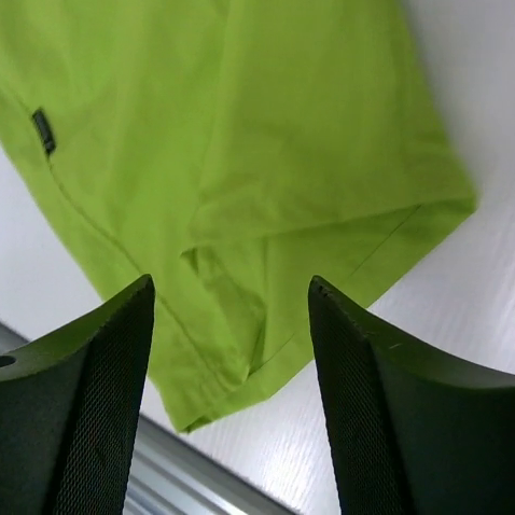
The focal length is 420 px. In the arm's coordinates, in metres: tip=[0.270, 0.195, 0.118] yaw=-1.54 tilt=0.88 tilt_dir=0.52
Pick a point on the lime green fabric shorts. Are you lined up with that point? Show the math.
Lime green fabric shorts: at (253, 145)
Going straight down, the gripper lands at: (315, 254)
Gap right in the image ≈ -0.033 m
Gap up in the image ≈ 0.059 m
Image right, in the arm's axes = (cos(yaw), sin(yaw)) = (cos(-1.54), sin(-1.54)) = (0.031, -1.000)
Image up, in the arm's axes = (-sin(yaw), cos(yaw)) = (1.000, 0.031)
Move = gap right * image right + gap up * image up = -0.033 * (0.031, -1.000) + 0.059 * (1.000, 0.031) = (0.058, 0.035) m
Target = tip + move = (0.270, 0.195) + (0.058, 0.035) = (0.328, 0.230) m
Distance to move = sqrt(0.058^2 + 0.035^2) = 0.068 m
Lined up (within 0.02 m)? 0.068 >= 0.02, so no
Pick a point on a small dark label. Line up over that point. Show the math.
Small dark label: at (40, 119)
Going straight down, the gripper lands at: (315, 254)
Gap right in the image ≈ -0.214 m
Gap up in the image ≈ 0.089 m
Image right, in the arm's axes = (cos(yaw), sin(yaw)) = (cos(-1.54), sin(-1.54)) = (0.031, -1.000)
Image up, in the arm's axes = (-sin(yaw), cos(yaw)) = (1.000, 0.031)
Move = gap right * image right + gap up * image up = -0.214 * (0.031, -1.000) + 0.089 * (1.000, 0.031) = (0.082, 0.217) m
Target = tip + move = (0.270, 0.195) + (0.082, 0.217) = (0.352, 0.412) m
Distance to move = sqrt(0.082^2 + 0.217^2) = 0.232 m
Lined up to begin with (within 0.02 m)? 0.232 >= 0.02, so no
